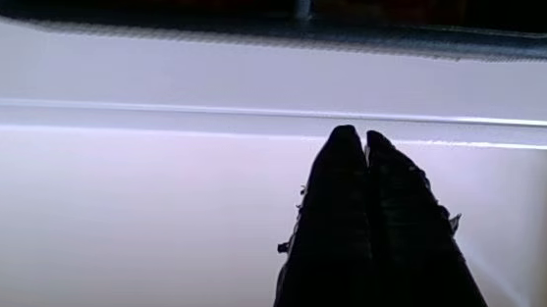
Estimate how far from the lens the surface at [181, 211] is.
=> The surface at [181, 211] lies at roughly 36.3 cm from the camera.
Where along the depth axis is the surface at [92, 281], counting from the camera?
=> Relative to the camera, the surface at [92, 281] sits at a depth of 36.6 cm.
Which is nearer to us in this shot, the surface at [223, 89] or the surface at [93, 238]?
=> Of the two, the surface at [223, 89] and the surface at [93, 238], the one nearest the camera is the surface at [223, 89].
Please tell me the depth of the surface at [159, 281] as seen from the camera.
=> The estimated depth of the surface at [159, 281] from the camera is 37.0 cm.
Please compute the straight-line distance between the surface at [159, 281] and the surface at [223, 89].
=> A straight line from the surface at [159, 281] to the surface at [223, 89] would be 17.7 cm long.
